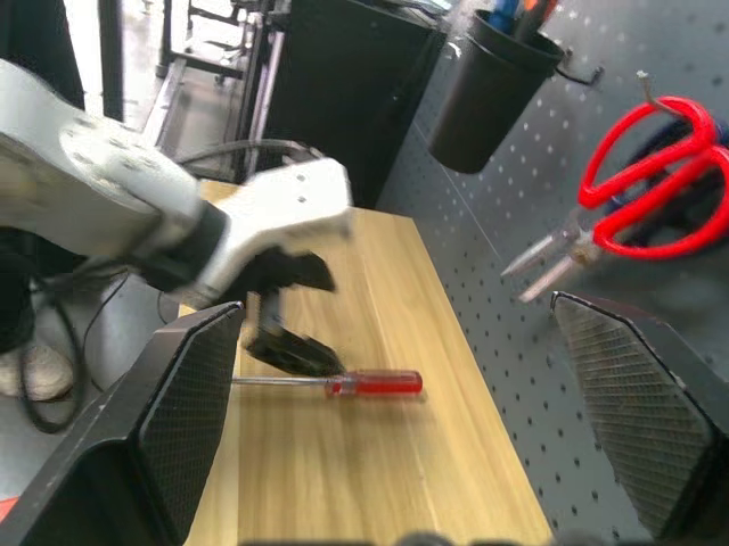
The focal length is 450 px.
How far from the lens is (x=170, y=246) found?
233 mm

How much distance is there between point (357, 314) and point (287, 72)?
18.60 inches

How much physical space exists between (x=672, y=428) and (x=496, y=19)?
0.339 metres

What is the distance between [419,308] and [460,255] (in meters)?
0.075

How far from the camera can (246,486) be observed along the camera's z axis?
0.935ft

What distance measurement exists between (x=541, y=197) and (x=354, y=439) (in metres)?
0.249

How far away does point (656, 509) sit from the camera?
0.071 metres

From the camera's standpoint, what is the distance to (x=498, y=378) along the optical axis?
397mm

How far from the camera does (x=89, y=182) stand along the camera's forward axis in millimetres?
197

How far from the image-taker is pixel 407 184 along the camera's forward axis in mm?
664

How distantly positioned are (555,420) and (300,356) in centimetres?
19.3

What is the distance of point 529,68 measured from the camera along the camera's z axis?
31.9 centimetres

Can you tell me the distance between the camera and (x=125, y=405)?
0.211 ft

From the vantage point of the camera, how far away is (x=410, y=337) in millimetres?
439

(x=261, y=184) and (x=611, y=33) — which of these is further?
(x=611, y=33)

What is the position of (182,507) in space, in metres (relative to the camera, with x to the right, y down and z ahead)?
(-0.028, 0.038, 0.071)

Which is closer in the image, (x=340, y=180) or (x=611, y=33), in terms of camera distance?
(x=340, y=180)

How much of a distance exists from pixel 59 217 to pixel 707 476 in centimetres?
24.2

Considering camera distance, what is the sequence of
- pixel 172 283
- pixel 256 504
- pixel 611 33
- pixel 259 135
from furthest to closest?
pixel 259 135
pixel 611 33
pixel 256 504
pixel 172 283

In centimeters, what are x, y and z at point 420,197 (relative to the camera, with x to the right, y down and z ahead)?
(8.5, -10.3, 61.5)

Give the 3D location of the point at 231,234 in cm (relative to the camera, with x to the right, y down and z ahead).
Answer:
(-6.9, -2.1, 24.3)

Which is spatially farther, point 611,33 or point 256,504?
point 611,33

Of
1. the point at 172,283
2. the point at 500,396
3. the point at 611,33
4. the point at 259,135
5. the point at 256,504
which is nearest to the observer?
the point at 172,283
